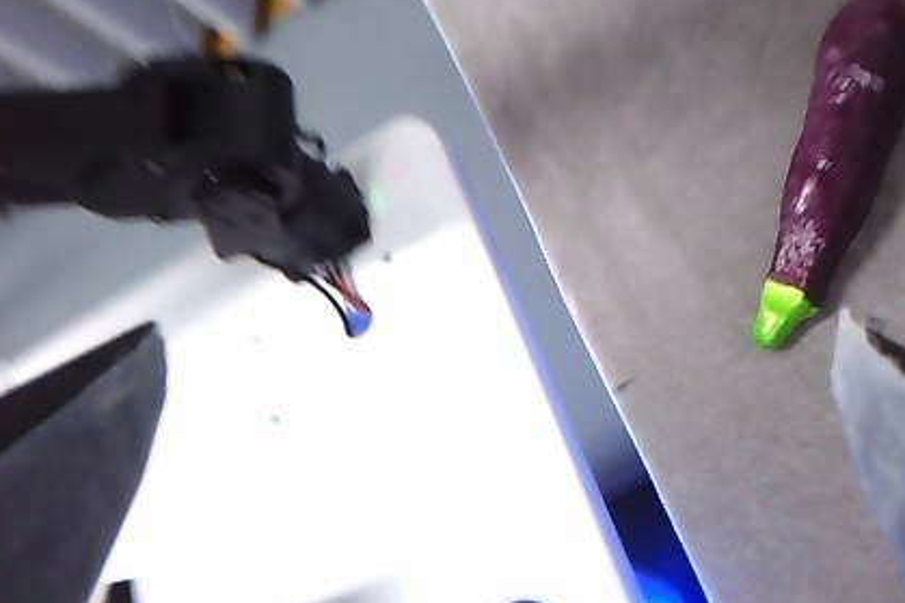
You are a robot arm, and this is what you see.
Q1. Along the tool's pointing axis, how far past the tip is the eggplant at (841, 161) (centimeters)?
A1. 27.3 cm

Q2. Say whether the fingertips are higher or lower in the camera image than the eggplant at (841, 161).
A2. lower

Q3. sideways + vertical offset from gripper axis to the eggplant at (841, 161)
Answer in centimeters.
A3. right: 14.1 cm and down: 7.9 cm

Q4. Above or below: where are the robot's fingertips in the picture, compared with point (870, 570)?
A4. above

